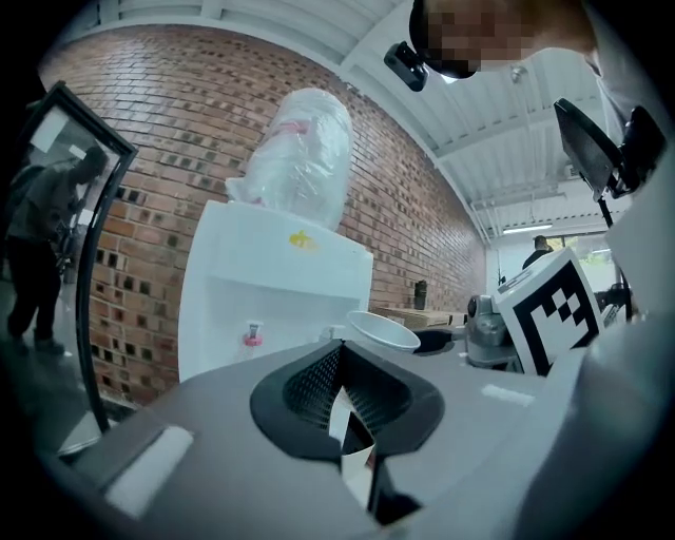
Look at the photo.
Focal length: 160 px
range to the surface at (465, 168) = 1.889 m
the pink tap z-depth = 0.163 m
